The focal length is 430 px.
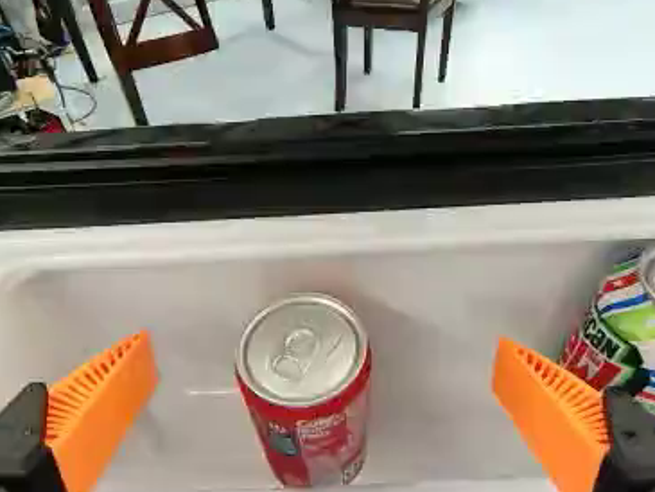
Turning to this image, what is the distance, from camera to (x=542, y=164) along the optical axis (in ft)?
0.50

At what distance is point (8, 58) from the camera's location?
1277 mm

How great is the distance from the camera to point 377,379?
23.1 cm

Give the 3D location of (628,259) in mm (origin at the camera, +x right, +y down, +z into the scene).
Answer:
(132, 6, 185)

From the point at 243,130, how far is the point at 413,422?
0.18 metres

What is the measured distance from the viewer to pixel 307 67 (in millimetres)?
2233

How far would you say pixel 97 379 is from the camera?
0.14 meters

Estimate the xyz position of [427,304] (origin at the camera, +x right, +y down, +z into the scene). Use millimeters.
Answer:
(47, 27, 198)

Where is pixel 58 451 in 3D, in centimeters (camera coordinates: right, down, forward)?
(-7.3, 5.6, 11.5)

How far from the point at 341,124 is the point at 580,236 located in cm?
10.0

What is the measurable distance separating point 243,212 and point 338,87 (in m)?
1.76

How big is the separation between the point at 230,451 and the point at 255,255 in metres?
0.13

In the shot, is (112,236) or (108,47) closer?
(112,236)

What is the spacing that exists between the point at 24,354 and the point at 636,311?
0.24 metres

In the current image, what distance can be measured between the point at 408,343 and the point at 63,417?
5.77 inches

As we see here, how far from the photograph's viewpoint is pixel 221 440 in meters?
0.23

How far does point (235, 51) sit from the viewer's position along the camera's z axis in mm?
2470

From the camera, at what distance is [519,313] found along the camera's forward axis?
0.668 feet

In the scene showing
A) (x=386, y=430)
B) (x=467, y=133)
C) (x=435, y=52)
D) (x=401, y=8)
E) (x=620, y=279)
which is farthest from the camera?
(x=435, y=52)

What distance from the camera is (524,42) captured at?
2.37 metres

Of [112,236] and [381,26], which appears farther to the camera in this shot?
[381,26]

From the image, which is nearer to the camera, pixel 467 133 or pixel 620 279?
pixel 467 133

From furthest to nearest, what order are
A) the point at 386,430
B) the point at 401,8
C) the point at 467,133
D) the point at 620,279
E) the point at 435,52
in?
the point at 435,52 > the point at 401,8 > the point at 386,430 > the point at 620,279 > the point at 467,133
